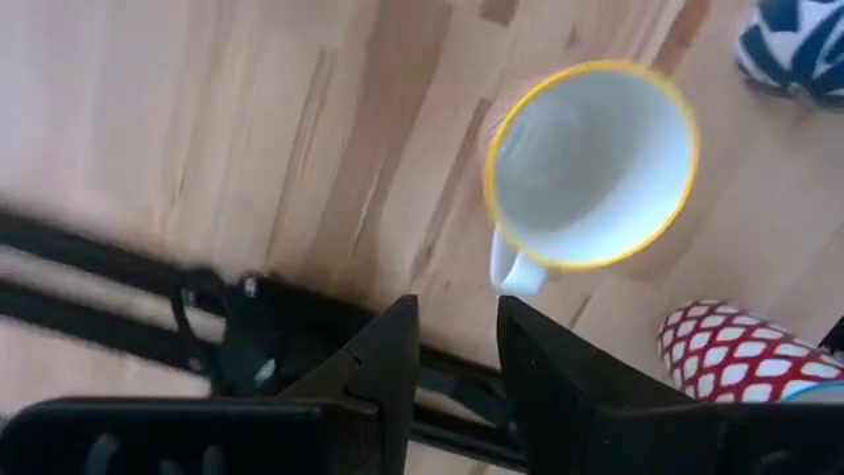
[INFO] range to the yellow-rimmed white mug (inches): 10.7
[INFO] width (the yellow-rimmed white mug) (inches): 3.4
